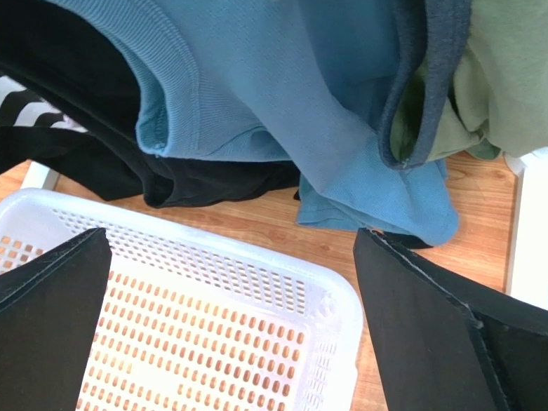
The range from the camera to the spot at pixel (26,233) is 426 millimeters.
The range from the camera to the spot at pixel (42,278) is 96 millimeters.
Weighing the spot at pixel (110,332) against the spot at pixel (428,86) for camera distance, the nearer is the spot at pixel (428,86).
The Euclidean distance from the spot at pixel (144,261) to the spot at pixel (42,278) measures 370 millimeters.
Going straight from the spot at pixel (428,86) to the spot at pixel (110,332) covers 380 millimeters.
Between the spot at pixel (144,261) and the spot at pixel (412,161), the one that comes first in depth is the spot at pixel (412,161).
